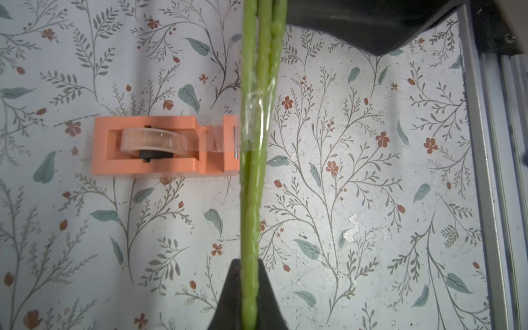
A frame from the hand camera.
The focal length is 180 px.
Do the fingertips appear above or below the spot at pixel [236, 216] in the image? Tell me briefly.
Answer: The fingertips appear below the spot at pixel [236, 216] in the image.
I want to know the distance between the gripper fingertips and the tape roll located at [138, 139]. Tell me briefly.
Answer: About 4.6 inches straight-line.
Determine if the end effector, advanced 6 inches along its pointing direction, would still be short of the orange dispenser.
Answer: no
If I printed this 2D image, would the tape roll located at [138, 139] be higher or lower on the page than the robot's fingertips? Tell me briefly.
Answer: The tape roll located at [138, 139] is higher in the 2D image.
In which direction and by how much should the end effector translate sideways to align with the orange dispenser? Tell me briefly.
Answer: 1.5 inches left, approximately.
